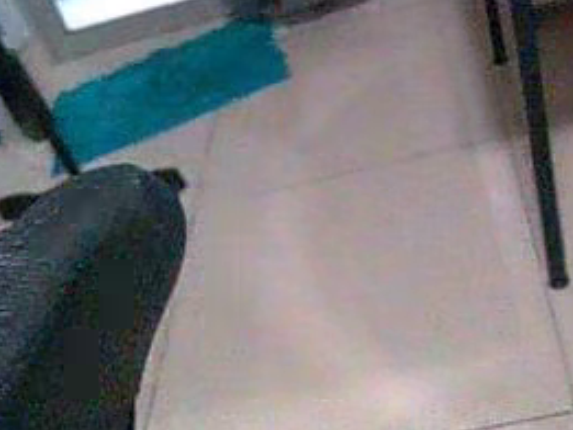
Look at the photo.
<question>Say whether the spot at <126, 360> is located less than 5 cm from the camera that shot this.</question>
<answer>no</answer>
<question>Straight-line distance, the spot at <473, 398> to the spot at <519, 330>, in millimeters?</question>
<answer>Looks like 112 mm.</answer>
